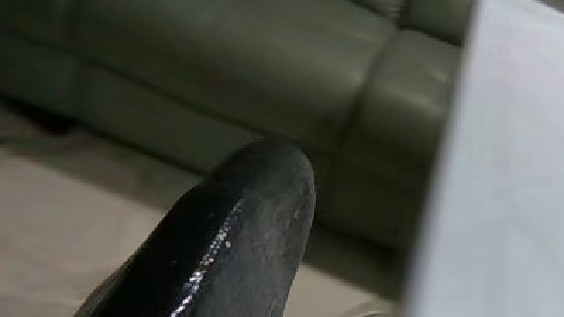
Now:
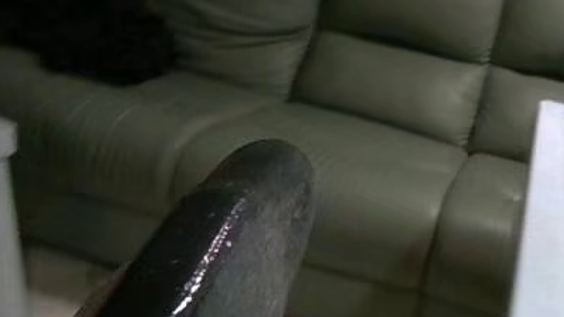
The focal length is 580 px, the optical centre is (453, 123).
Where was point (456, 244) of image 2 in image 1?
[377, 117]
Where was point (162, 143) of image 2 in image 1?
out of view
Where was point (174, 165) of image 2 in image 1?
out of view
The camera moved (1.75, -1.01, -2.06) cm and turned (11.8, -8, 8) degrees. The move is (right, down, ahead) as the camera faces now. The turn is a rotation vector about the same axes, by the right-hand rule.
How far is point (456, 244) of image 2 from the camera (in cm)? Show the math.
In image 1: (377, 117)
Lens distortion: small
With the camera's turn undone = (377, 117) rotated by (-11.8, 8, -8) degrees = (466, 242)
Shift in x = 466 − 456 = 10 px
Pixels from centre = 466 − 453 = 13 px
Depth = (focal length × move right − pixels from centre × move ahead) / shift = (580 × 1.75 − 13 × (-2.06)) / 10 = (1015 − (-26.78)) / 10 = 1041.78 / 10 = 104.2 cm
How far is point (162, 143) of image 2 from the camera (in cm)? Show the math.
In image 1: out of view, so can't triangulate
Estimated depth ≈ 110.7 cm
